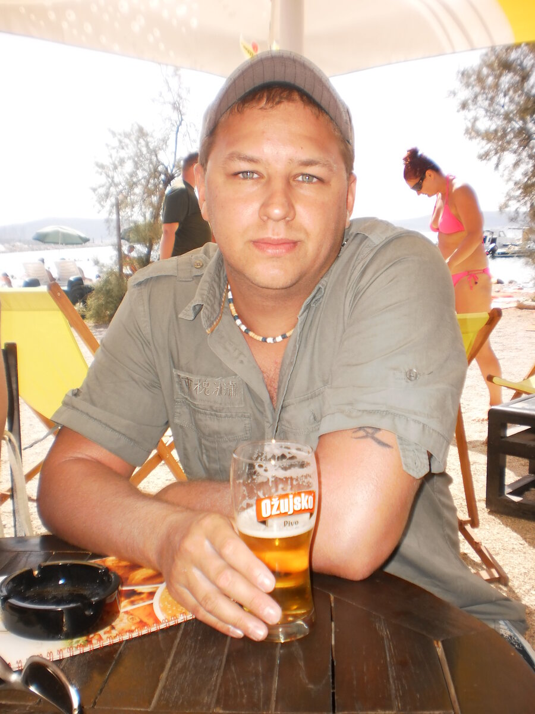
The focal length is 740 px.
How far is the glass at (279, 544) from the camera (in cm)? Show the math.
Opposite edges: (274, 440), (274, 641)
Real size ≈ 17.7 cm
Size in pixels = 641 - 440 = 201 px
Distance from the camera = focal length · real size / size in pixels = 740 · 17.7 / 201 = 65.2 cm
